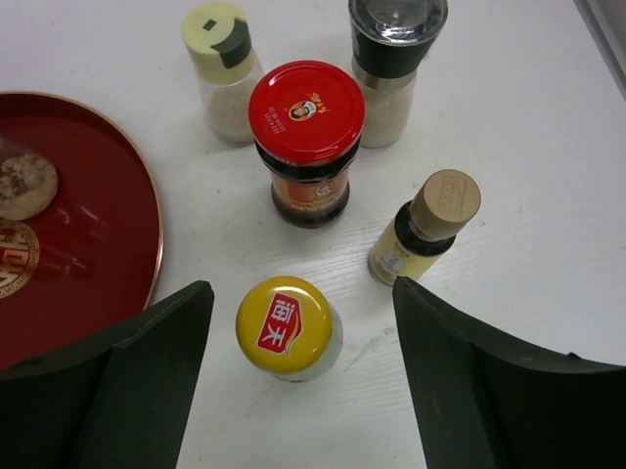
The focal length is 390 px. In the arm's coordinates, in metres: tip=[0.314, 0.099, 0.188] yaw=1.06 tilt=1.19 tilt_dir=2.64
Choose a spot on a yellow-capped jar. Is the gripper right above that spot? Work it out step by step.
Yellow-capped jar: at (289, 327)
Going straight down, the gripper lands at: (301, 287)
Error right in the image: about -0.004 m
Error up in the image: about -0.015 m
Image right, in the arm's axes = (cos(yaw), sin(yaw)) = (cos(1.06), sin(1.06)) = (0.489, 0.872)
Image up, in the arm's axes = (-sin(yaw), cos(yaw)) = (-0.872, 0.489)
Move = error right * image right + error up * image up = -0.004 * (0.489, 0.872) + (-0.015) * (-0.872, 0.489) = (0.011, -0.011) m
Goal = tip + move = (0.314, 0.099) + (0.011, -0.011) = (0.325, 0.088) m
Length of the move = sqrt(0.011^2 + (-0.011)^2) = 0.016 m
Lined up (within 0.02 m)? 0.016 < 0.02, so yes
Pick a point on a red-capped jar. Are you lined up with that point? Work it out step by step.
Red-capped jar: at (306, 137)
Going straight down, the gripper lands at: (301, 287)
Error right in the image: about 0.000 m
Error up in the image: about 0.090 m
Image right, in the arm's axes = (cos(yaw), sin(yaw)) = (cos(1.06), sin(1.06)) = (0.489, 0.872)
Image up, in the arm's axes = (-sin(yaw), cos(yaw)) = (-0.872, 0.489)
Move = error right * image right + error up * image up = 0.000 * (0.489, 0.872) + 0.090 * (-0.872, 0.489) = (-0.078, 0.044) m
Goal = tip + move = (0.314, 0.099) + (-0.078, 0.044) = (0.236, 0.143) m
Length of the move = sqrt((-0.078)^2 + 0.044^2) = 0.090 m
Lined up (within 0.02 m)? 0.090 >= 0.02, so no
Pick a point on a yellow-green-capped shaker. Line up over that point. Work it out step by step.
Yellow-green-capped shaker: at (223, 68)
Going straight down, the gripper lands at: (301, 287)
Error right in the image: about -0.061 m
Error up in the image: about 0.172 m
Image right, in the arm's axes = (cos(yaw), sin(yaw)) = (cos(1.06), sin(1.06)) = (0.489, 0.872)
Image up, in the arm's axes = (-sin(yaw), cos(yaw)) = (-0.872, 0.489)
Move = error right * image right + error up * image up = -0.061 * (0.489, 0.872) + 0.172 * (-0.872, 0.489) = (-0.180, 0.031) m
Goal = tip + move = (0.314, 0.099) + (-0.180, 0.031) = (0.134, 0.130) m
Length of the move = sqrt((-0.180)^2 + 0.031^2) = 0.183 m
Lined up before the move (within 0.02 m)? 0.183 >= 0.02, so no
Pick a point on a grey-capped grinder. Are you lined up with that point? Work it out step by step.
Grey-capped grinder: at (391, 59)
Going straight down, the gripper lands at: (301, 287)
Error right in the image: about 0.055 m
Error up in the image: about 0.158 m
Image right, in the arm's axes = (cos(yaw), sin(yaw)) = (cos(1.06), sin(1.06)) = (0.489, 0.872)
Image up, in the arm's axes = (-sin(yaw), cos(yaw)) = (-0.872, 0.489)
Move = error right * image right + error up * image up = 0.055 * (0.489, 0.872) + 0.158 * (-0.872, 0.489) = (-0.111, 0.125) m
Goal = tip + move = (0.314, 0.099) + (-0.111, 0.125) = (0.203, 0.224) m
Length of the move = sqrt((-0.111)^2 + 0.125^2) = 0.167 m
Lined up (within 0.02 m)? 0.167 >= 0.02, so no
